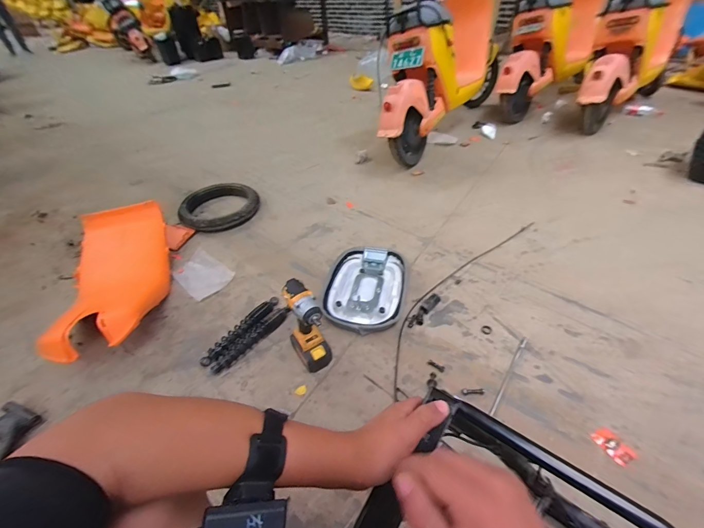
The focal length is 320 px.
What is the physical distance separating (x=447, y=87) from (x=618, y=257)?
1164 millimetres

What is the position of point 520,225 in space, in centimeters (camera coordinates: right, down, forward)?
(71.2, -16.4, 135.6)

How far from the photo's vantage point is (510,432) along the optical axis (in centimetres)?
35.4

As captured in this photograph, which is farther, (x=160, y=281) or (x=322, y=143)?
(x=322, y=143)

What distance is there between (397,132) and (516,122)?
114.5 cm

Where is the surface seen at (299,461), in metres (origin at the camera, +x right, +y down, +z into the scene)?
(-0.051, 0.192, 0.312)

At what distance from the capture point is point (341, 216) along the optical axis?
1.458 metres

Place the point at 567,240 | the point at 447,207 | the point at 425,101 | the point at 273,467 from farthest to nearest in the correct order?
the point at 425,101 → the point at 447,207 → the point at 567,240 → the point at 273,467

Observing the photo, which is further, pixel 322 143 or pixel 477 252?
pixel 322 143

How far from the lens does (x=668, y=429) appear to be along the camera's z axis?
745 mm

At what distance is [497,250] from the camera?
1.249 m

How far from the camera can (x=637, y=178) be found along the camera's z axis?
5.177ft

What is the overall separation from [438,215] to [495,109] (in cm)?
143.4

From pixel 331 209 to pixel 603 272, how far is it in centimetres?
107.6

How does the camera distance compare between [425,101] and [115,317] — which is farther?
[425,101]

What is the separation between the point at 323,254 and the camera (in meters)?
1.279

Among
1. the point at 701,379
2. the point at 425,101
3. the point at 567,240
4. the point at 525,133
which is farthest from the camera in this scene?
the point at 525,133

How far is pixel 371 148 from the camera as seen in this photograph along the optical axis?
6.705ft

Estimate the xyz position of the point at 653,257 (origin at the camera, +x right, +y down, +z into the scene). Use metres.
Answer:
(1.087, -0.023, 1.156)

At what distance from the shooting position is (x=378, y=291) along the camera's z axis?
1.103 meters

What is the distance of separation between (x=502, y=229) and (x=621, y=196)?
67.6 cm

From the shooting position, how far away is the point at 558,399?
81.0cm

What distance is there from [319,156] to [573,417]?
1.821 m
